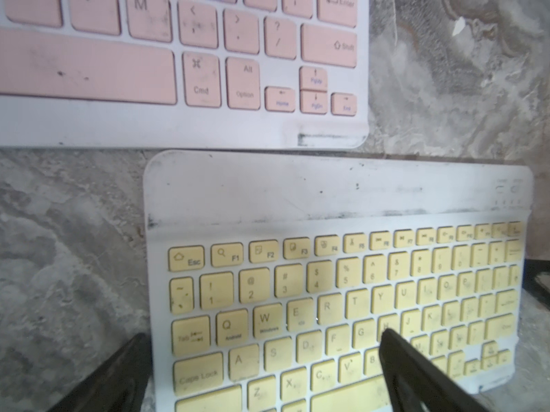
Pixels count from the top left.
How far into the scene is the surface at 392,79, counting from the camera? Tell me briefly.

Looks like 12.4 cm.

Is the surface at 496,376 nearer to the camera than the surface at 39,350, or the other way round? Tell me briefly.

The surface at 39,350 sits closer.

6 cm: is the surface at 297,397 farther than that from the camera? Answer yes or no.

yes

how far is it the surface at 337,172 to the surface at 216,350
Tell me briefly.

roughly 9.0 cm

